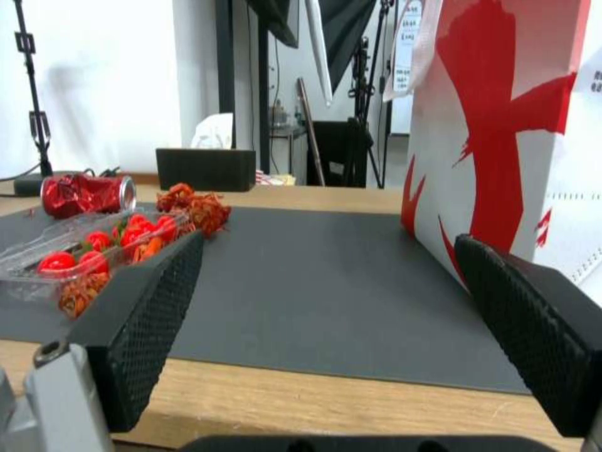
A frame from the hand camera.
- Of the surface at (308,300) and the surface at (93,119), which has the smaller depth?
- the surface at (308,300)
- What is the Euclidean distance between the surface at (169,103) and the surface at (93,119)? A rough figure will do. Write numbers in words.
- twenty-four centimetres
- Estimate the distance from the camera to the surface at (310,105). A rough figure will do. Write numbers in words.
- two hundred eighty-seven centimetres
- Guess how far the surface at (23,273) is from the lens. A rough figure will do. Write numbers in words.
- thirty centimetres
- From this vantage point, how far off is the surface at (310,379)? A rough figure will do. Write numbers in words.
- twenty-two centimetres
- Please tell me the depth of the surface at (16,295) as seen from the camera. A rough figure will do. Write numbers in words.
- thirty-one centimetres
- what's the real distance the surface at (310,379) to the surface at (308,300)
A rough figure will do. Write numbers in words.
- ten centimetres
